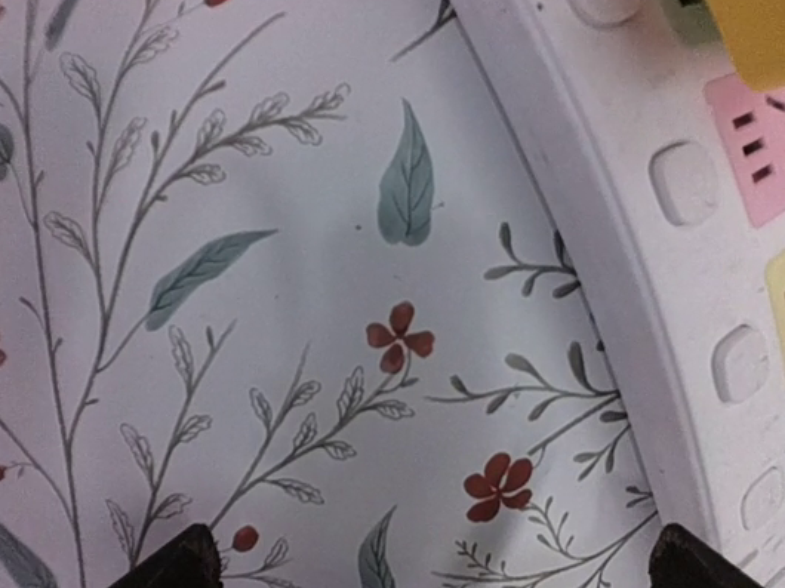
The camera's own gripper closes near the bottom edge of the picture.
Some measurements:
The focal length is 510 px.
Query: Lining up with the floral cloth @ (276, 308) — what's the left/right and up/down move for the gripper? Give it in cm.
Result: Left by 3.4cm, up by 4.1cm.
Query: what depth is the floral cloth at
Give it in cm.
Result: Roughly 10.5cm.
